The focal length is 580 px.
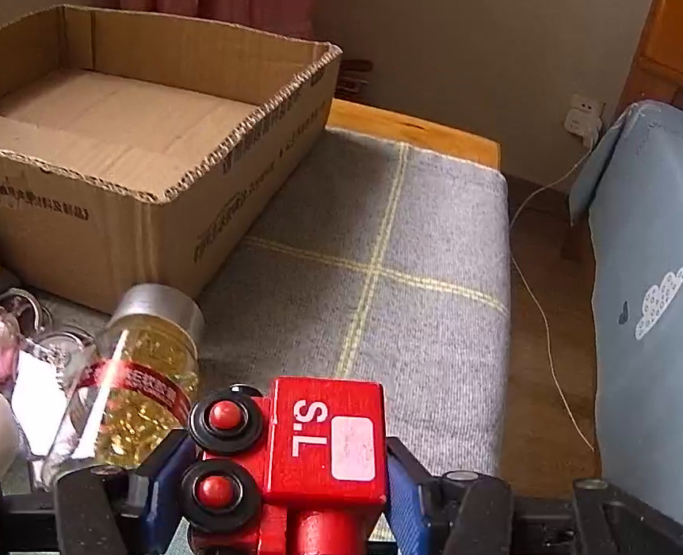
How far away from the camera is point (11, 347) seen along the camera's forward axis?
226 millimetres

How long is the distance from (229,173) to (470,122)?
1.272 meters

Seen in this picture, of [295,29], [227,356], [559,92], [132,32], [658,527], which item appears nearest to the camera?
[658,527]

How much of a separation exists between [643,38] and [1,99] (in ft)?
3.936

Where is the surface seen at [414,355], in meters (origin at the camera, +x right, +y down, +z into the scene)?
(0.036, 0.038, 0.283)

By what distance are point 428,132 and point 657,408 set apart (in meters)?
0.474

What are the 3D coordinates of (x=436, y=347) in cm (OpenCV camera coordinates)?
(4.8, 3.4, 29.1)

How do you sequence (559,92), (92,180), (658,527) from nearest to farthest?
(658,527)
(92,180)
(559,92)

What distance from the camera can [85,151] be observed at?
0.342 meters

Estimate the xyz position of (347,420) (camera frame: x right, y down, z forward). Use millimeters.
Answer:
(2, 32, 131)

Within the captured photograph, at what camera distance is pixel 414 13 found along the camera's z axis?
1.299 metres

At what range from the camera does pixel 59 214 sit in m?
0.231

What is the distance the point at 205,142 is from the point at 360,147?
0.117 meters

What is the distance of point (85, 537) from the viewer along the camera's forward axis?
7.0 centimetres

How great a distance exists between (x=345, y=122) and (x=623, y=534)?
0.422 m

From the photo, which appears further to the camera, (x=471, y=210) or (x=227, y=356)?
(x=471, y=210)

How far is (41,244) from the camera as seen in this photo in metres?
0.246

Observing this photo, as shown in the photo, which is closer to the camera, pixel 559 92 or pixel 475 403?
pixel 475 403

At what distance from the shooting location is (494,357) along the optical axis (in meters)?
0.291

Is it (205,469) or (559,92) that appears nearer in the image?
(205,469)

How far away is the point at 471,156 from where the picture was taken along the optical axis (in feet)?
1.516

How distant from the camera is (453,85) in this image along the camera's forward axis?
1387 mm

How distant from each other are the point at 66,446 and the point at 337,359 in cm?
13.3
